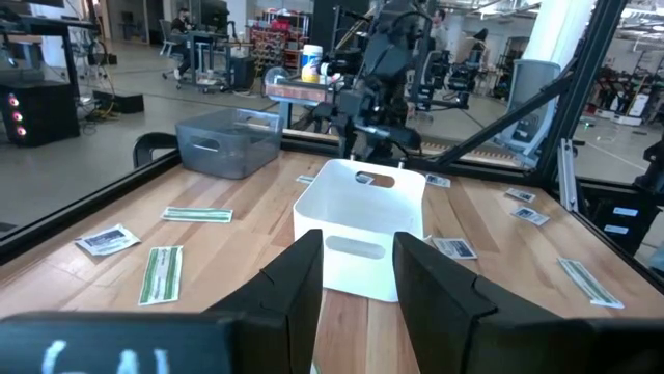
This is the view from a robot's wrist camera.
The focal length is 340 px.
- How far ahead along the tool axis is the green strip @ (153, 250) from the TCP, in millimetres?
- 238 millimetres
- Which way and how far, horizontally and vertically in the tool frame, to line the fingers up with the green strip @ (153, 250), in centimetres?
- left: 21.8 centimetres, down: 13.9 centimetres
